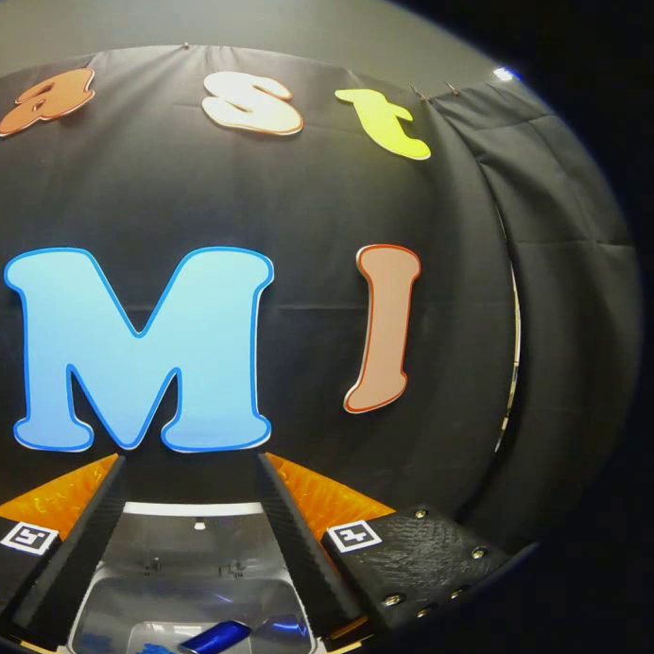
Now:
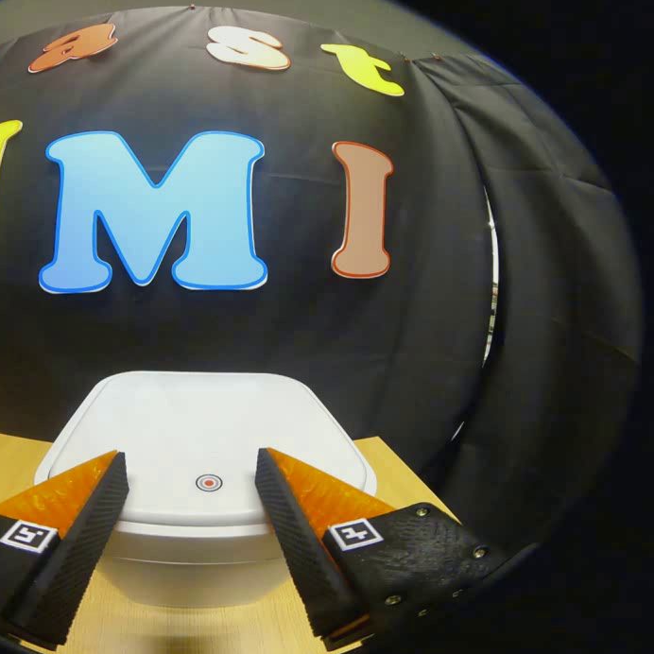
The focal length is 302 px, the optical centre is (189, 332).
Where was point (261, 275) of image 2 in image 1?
[263, 433]
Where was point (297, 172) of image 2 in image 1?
[313, 299]
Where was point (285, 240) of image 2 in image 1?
[294, 389]
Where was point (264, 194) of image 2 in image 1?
[271, 334]
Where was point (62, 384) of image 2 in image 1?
hidden
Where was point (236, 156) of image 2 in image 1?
[239, 285]
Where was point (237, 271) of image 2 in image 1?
[237, 431]
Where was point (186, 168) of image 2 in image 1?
[176, 307]
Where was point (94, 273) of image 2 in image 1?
[73, 434]
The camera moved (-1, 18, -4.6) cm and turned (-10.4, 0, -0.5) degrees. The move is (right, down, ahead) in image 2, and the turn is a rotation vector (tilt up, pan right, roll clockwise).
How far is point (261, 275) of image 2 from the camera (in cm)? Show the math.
Same point in image 1: (263, 433)
Lens distortion: too large to triangulate
Depth by eye ≈ 43.7 cm
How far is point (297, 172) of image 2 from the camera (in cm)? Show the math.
Same point in image 1: (313, 299)
Lens distortion: too large to triangulate
Depth by eye ≈ 41.6 cm
